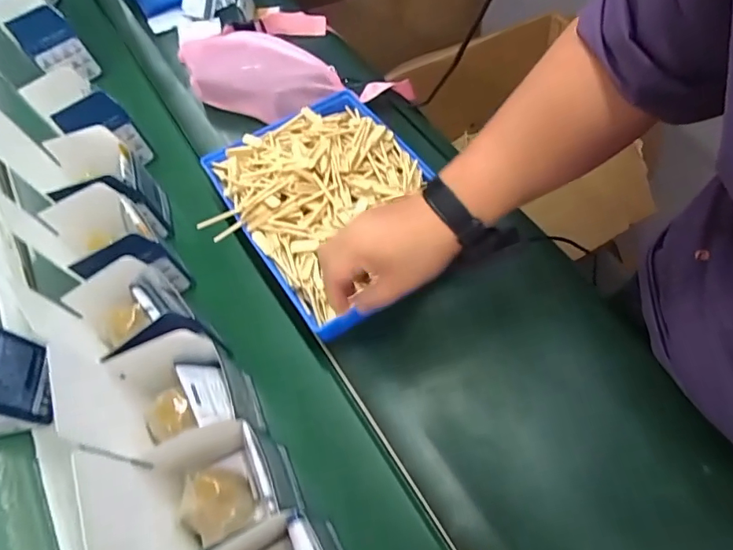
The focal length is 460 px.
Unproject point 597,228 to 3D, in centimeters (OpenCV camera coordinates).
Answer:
(44.3, -9.0, 84.0)

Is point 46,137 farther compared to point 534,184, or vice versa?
point 46,137

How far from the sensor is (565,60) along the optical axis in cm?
34.6

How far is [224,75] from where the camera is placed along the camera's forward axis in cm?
73.7

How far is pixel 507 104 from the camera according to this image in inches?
14.63

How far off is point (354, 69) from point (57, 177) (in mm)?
486

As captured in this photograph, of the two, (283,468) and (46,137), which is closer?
(283,468)

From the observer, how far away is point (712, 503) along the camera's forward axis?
15.83 inches

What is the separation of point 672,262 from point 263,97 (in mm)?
594

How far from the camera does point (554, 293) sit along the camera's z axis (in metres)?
0.559

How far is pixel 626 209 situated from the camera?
32.45 inches

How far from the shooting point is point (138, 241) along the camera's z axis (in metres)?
0.510

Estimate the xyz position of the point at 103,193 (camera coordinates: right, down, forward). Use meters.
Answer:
(-0.280, -0.088, 0.548)

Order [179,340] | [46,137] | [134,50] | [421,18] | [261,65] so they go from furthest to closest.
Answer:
[421,18] → [134,50] → [261,65] → [46,137] → [179,340]

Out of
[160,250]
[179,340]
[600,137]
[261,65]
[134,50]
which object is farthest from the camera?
[134,50]

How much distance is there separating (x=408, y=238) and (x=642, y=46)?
216 mm

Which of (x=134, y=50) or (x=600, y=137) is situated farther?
(x=134, y=50)

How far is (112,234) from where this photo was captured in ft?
1.844

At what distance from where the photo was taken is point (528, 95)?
1.186ft

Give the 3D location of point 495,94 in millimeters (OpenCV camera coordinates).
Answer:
(349, -484, 1219)

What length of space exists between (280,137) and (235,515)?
1.550 ft

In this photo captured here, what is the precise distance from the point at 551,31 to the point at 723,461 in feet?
3.427

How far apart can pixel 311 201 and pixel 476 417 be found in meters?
0.318
